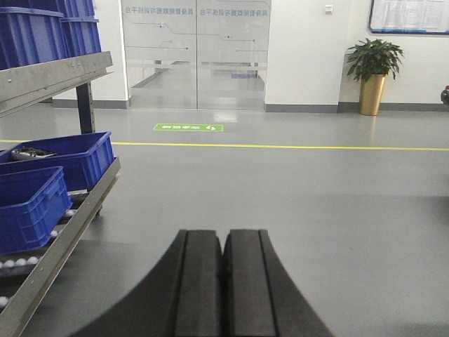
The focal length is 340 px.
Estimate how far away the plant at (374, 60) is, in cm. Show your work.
Physical span ~ 40.6 cm
Edge pixels: (374, 40), (374, 74)
Apparent span = 74 - 40 = 34 px
Distance from the camera = focal length * physical span / apparent span = 340 * 40.6 / 34 = 406.0 cm
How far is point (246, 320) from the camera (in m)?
0.082
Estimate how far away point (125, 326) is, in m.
0.077
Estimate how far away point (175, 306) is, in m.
0.085
